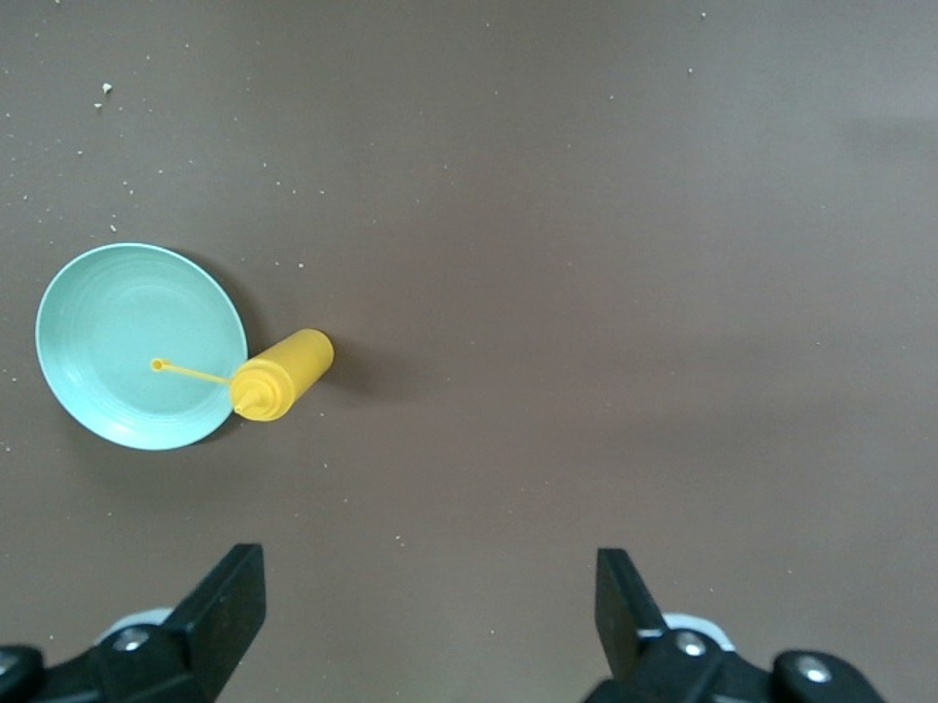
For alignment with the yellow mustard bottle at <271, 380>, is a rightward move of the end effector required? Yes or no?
no

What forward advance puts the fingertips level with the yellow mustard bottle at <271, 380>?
25.0 centimeters

